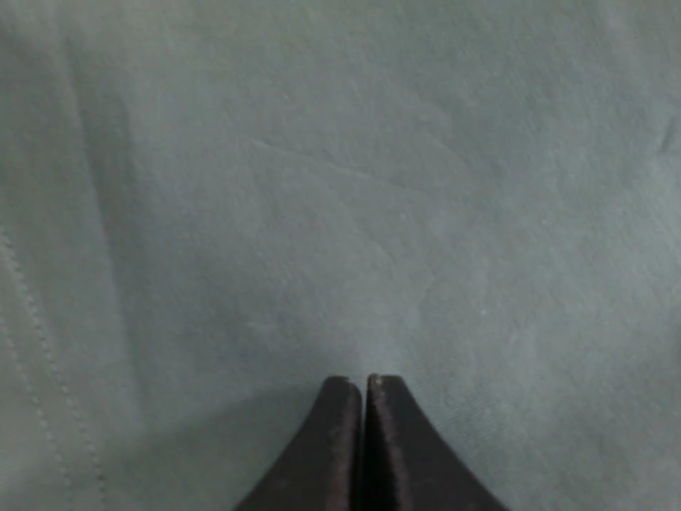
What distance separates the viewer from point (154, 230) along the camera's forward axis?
13.7 cm

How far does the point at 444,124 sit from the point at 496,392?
0.201 ft

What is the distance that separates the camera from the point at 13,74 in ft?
0.458

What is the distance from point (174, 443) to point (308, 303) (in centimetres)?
4.1

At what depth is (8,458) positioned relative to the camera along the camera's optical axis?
13.2 cm

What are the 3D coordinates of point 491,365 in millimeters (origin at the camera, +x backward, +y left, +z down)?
(-142, -34, 24)

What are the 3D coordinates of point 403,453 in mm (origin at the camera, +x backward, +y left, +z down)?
(-87, -9, 27)

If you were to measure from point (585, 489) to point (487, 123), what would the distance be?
0.085m

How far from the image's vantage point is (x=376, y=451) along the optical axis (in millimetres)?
99

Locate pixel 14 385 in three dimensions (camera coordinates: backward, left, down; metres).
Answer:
(-0.134, 0.067, 0.027)

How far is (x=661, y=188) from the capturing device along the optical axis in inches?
5.83

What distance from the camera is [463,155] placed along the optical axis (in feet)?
0.477

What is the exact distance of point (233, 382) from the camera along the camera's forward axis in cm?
13.9

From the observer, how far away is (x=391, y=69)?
0.477ft

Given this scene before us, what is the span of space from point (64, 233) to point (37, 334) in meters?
0.022

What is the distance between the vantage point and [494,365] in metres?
0.142

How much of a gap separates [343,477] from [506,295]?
75 mm

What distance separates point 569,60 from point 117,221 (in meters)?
0.107
